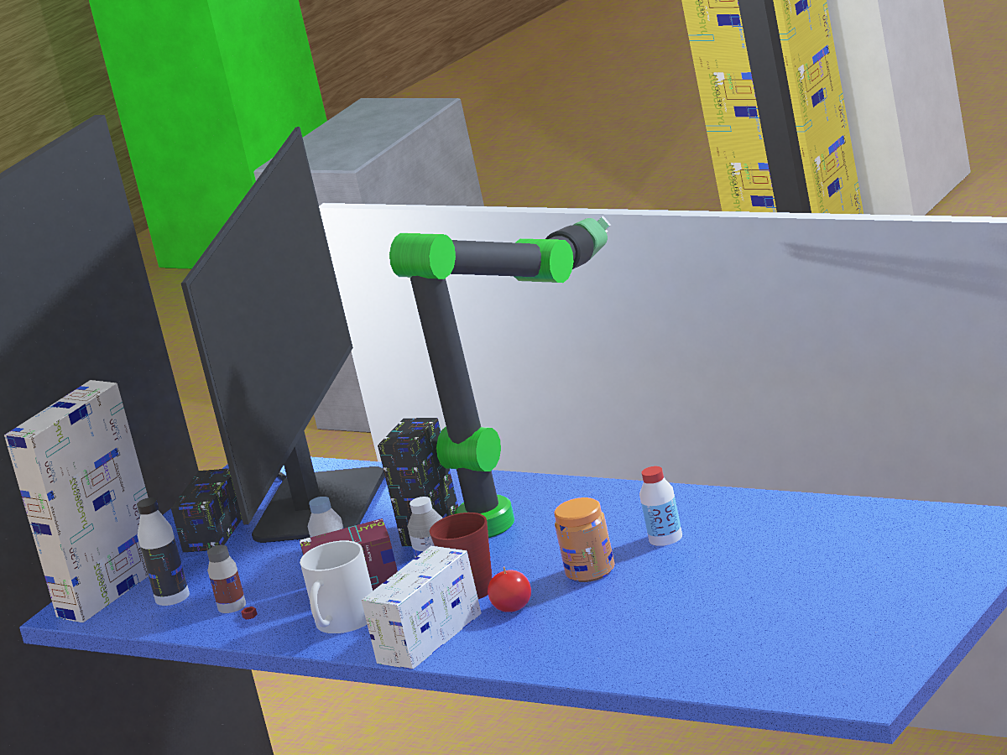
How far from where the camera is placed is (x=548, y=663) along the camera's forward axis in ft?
14.961

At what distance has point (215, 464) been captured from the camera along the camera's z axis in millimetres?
6988

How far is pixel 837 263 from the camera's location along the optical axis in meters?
5.104

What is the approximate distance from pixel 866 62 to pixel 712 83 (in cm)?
34.0

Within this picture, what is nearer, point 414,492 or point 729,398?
point 414,492

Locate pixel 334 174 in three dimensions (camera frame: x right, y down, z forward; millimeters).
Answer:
(-336, -405, 6710)

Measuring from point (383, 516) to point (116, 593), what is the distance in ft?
1.375

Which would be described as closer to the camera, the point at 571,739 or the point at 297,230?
the point at 297,230

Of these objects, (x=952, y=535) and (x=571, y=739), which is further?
(x=571, y=739)

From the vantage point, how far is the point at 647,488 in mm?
4793

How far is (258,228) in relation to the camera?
16.487ft

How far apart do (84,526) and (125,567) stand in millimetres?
113

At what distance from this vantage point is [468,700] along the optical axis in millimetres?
5811

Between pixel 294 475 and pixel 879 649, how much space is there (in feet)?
3.649

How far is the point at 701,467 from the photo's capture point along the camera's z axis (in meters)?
5.415

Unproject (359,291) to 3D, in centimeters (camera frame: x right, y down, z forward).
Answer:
(-24.0, -14.4, 563.2)

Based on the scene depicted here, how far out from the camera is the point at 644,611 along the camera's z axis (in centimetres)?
464.0
